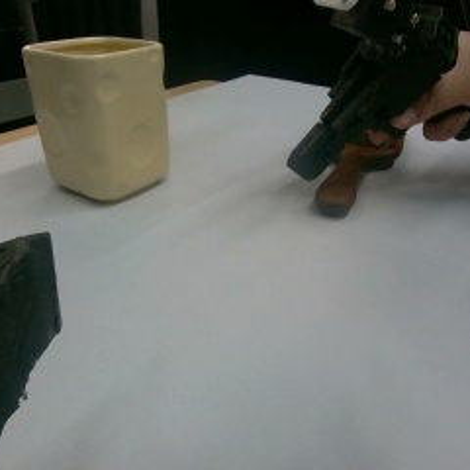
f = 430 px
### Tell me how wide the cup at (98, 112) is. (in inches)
3.8

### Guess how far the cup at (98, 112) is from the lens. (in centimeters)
29.2

